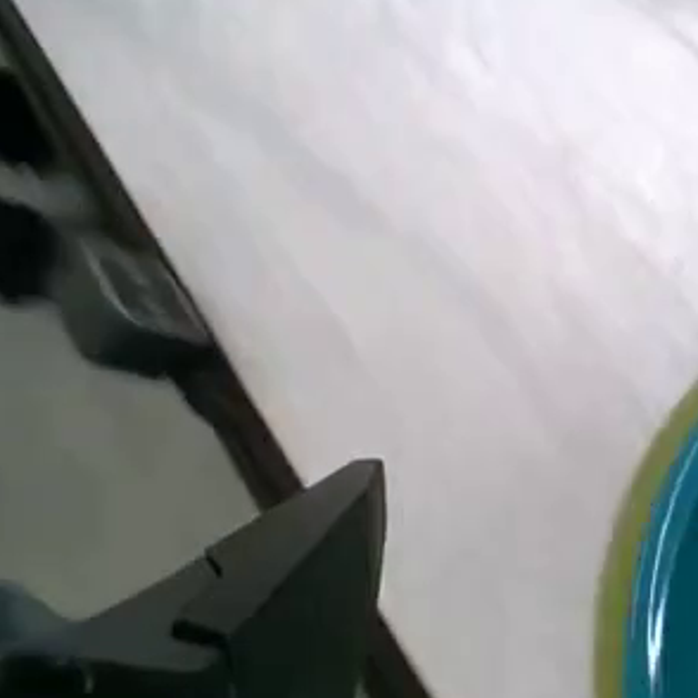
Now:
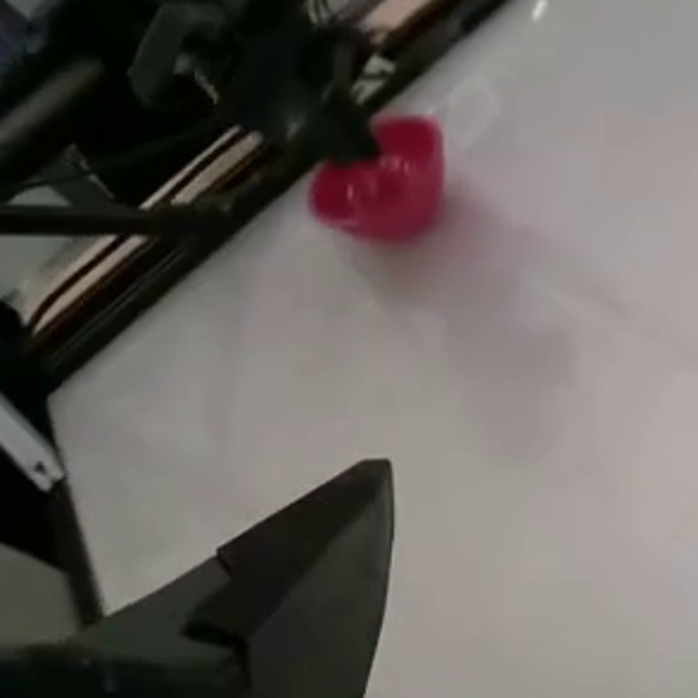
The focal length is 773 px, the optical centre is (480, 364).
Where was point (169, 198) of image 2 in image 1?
out of view
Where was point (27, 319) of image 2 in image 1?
out of view
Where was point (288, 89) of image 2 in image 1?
out of view
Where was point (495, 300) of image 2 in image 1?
out of view
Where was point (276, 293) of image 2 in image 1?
out of view
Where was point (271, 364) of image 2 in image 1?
out of view
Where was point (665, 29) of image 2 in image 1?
out of view
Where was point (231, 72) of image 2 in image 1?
out of view
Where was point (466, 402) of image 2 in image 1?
out of view
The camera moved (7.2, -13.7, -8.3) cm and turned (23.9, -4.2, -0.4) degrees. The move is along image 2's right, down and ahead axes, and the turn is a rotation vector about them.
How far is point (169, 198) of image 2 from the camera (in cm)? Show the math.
Match in image 1: out of view, so can't triangulate
Depth ≈ 79.1 cm
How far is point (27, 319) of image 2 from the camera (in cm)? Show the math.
Match in image 1: out of view, so can't triangulate
Depth ≈ 81.1 cm
